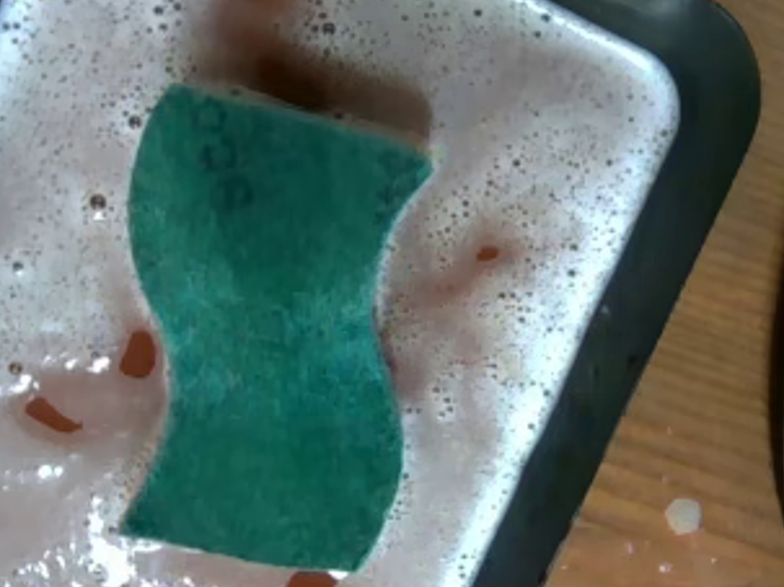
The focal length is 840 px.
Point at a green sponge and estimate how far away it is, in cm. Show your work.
Position in the image: (272, 190)
Edge pixels: (244, 558), (286, 110)
Span in the image = √((286 − 244)² + (558 − 110)²) = 450 px
Physical span ≈ 11.1 cm
Depth = focal length × physical span / span in the image = 840 × 11.1 / 450 = 20.7 cm
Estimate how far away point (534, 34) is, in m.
0.221
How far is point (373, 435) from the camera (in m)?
0.219
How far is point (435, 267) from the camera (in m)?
0.233
